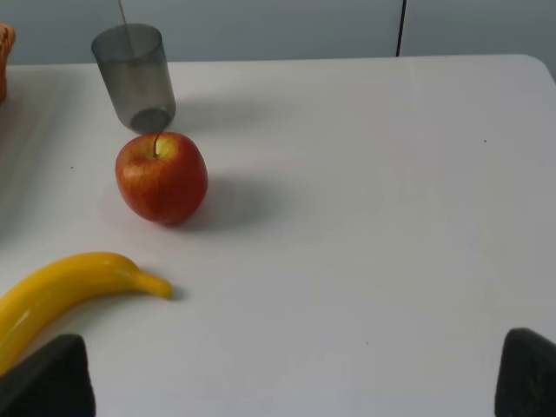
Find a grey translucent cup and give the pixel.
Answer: (134, 76)
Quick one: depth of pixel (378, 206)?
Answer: About 482 mm
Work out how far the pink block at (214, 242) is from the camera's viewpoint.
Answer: Can't see any pink block
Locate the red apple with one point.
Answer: (162, 178)
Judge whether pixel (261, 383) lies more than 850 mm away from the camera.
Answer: No
